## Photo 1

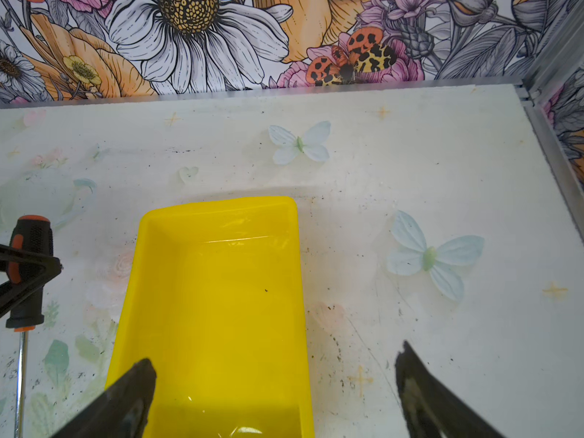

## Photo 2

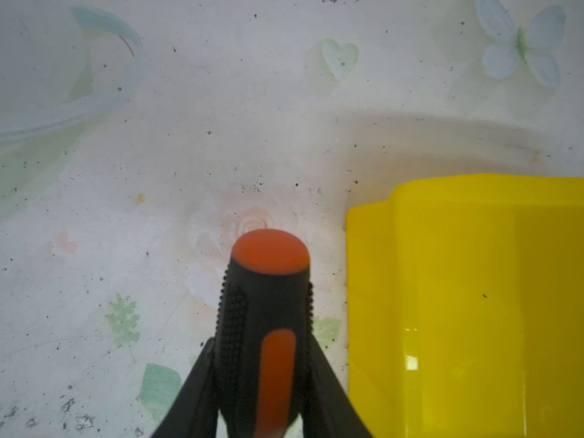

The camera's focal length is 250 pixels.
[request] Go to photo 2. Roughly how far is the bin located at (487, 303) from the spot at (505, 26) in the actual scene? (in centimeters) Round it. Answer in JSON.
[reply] {"answer_cm": 25}
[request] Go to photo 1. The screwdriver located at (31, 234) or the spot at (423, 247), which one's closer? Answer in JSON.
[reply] {"answer": "screwdriver located at (31, 234)"}
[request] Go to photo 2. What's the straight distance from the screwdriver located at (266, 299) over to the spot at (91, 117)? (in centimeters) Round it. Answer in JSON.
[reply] {"answer_cm": 19}
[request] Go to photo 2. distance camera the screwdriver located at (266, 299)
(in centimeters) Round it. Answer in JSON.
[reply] {"answer_cm": 7}
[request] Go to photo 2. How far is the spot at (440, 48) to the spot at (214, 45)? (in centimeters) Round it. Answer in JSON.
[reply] {"answer_cm": 21}
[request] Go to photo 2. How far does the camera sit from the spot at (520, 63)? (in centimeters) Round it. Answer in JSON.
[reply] {"answer_cm": 27}
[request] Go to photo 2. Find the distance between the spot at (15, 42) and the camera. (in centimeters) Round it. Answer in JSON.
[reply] {"answer_cm": 15}
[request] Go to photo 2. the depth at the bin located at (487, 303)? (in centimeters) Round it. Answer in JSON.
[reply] {"answer_cm": 24}
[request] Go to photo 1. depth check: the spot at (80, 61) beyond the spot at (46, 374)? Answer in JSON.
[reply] {"answer": true}
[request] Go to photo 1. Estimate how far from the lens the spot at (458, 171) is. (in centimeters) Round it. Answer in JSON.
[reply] {"answer_cm": 36}
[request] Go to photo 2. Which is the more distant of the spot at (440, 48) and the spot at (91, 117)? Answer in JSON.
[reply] {"answer": "spot at (440, 48)"}
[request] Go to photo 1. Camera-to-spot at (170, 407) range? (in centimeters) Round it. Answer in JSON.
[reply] {"answer_cm": 25}
